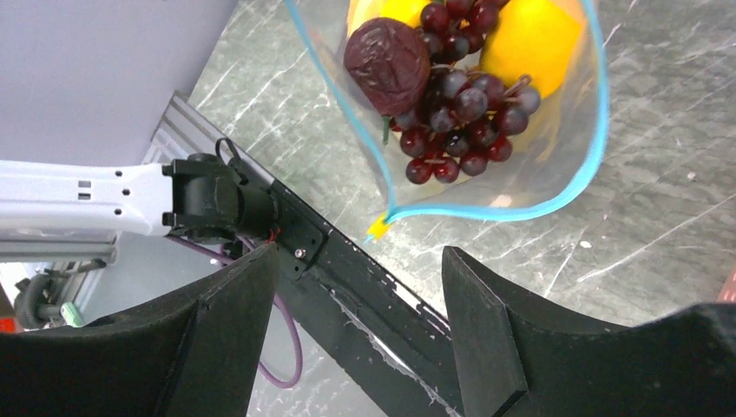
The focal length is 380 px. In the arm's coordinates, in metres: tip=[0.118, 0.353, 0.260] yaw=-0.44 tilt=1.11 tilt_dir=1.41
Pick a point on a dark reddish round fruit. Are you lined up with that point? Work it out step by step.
Dark reddish round fruit: pixel (474, 161)
Where the gripper would land, going straight down: (496, 263)
Error right in the picture ~ 0.014 m (as if seen from straight overhead; perspective puts the point's pixel left of the landing spot)
Error up in the picture ~ 0.069 m
Picture right, in the arm's axes = (cos(yaw), sin(yaw)) = (cos(-0.44), sin(-0.44)) = (0.905, -0.426)
Picture up, in the arm's axes = (-sin(yaw), cos(yaw)) = (0.426, 0.905)
Move = error right * picture right + error up * picture up = 0.014 * (0.905, -0.426) + 0.069 * (0.426, 0.905) = (0.042, 0.056) m
New position = tip + move = (0.118, 0.353) + (0.042, 0.056) = (0.160, 0.409) m
Distance to move = sqrt(0.042**2 + 0.056**2) = 0.070 m
Lined up (within 0.02 m)? 0.070 >= 0.02, so no
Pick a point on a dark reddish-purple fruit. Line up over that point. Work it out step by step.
Dark reddish-purple fruit: pixel (387, 54)
Where the gripper would land, going straight down: (496, 263)
Error right in the picture ~ -0.012 m
Error up in the picture ~ 0.116 m
Picture right, in the arm's axes = (cos(yaw), sin(yaw)) = (cos(-0.44), sin(-0.44)) = (0.905, -0.426)
Picture up, in the arm's axes = (-sin(yaw), cos(yaw)) = (0.426, 0.905)
Move = error right * picture right + error up * picture up = -0.012 * (0.905, -0.426) + 0.116 * (0.426, 0.905) = (0.039, 0.110) m
New position = tip + move = (0.118, 0.353) + (0.039, 0.110) = (0.157, 0.463) m
Distance to move = sqrt(0.039**2 + 0.110**2) = 0.117 m
Lined up before the move (within 0.02 m)? 0.117 >= 0.02, so no
